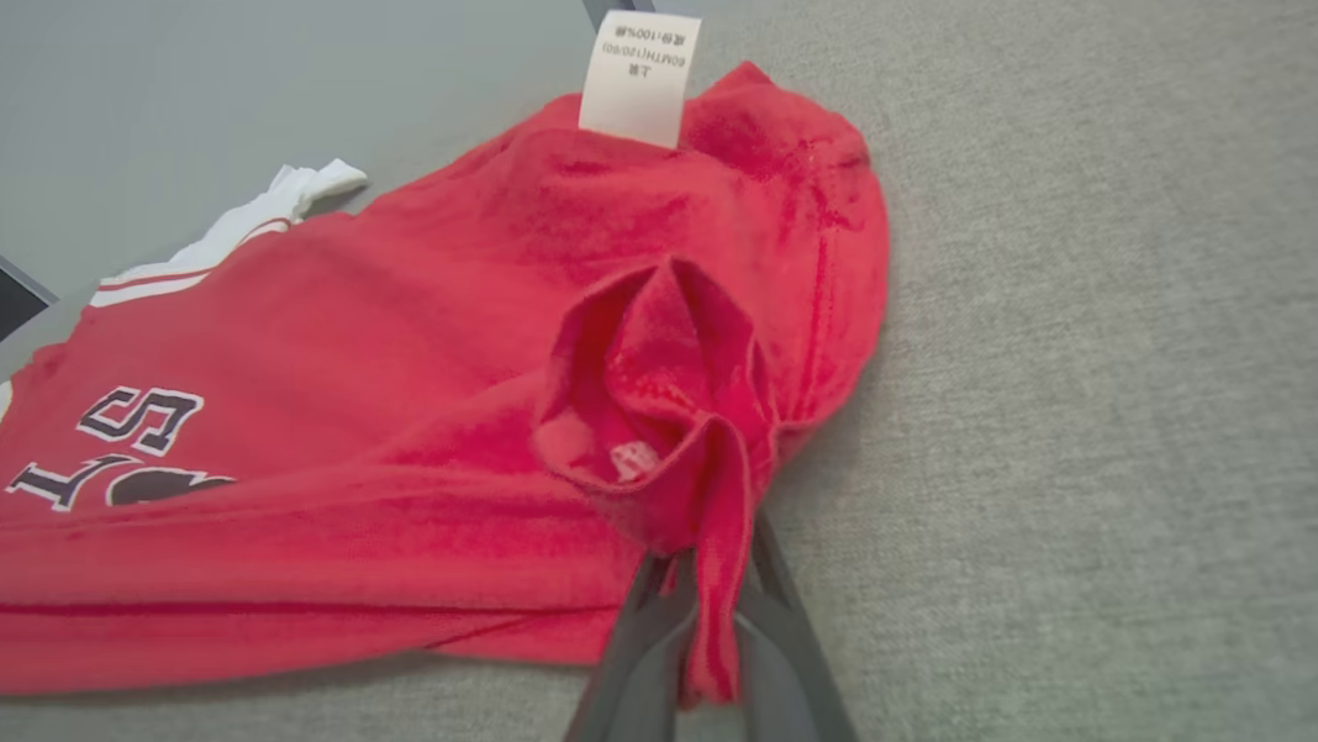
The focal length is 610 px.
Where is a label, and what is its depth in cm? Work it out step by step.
Pixel: (638, 68)
Endpoints: (589, 65), (685, 84)
Size in pixels = √((685 − 589)² + (84 − 65)²) = 98 px
Physical size ≈ 2.6 cm
Depth = focal length × physical size / size in pixels = 610 × 2.6 / 98 = 16.2 cm
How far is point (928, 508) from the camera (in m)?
0.104
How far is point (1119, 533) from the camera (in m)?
0.093
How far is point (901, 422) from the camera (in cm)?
11.4
